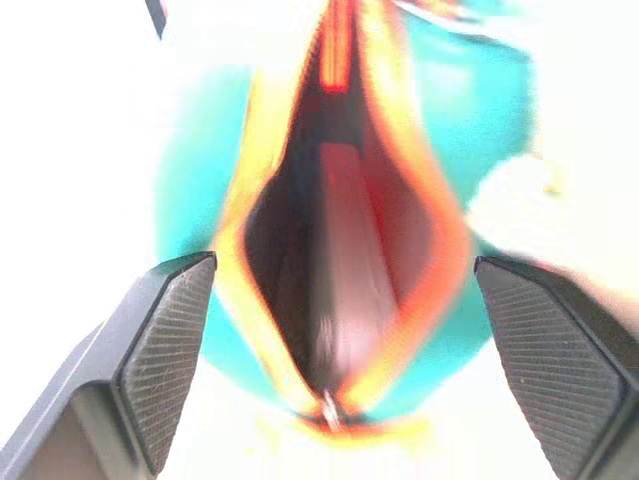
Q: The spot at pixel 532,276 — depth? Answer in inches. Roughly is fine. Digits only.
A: 3
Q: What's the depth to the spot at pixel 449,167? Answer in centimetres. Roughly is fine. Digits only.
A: 9
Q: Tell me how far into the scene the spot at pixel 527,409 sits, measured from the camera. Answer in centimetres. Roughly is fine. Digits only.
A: 8
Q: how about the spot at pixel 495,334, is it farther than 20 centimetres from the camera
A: no
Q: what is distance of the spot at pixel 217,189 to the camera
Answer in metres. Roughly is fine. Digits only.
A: 0.10
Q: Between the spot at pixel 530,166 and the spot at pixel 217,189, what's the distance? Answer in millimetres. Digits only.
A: 72
